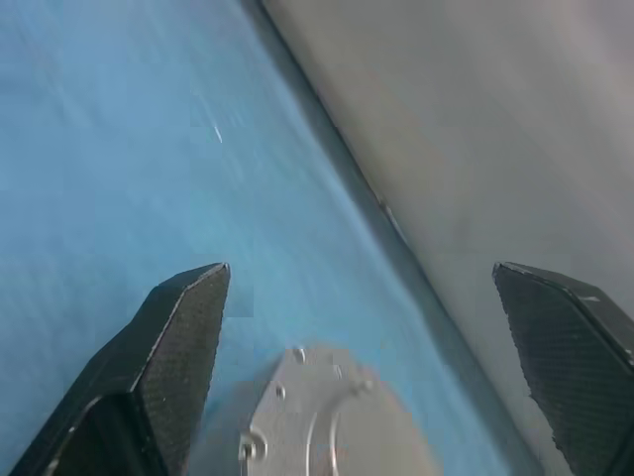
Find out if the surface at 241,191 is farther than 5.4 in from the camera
yes

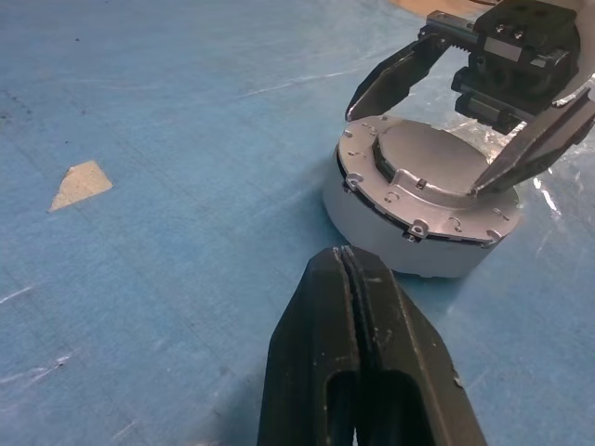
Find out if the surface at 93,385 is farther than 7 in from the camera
no

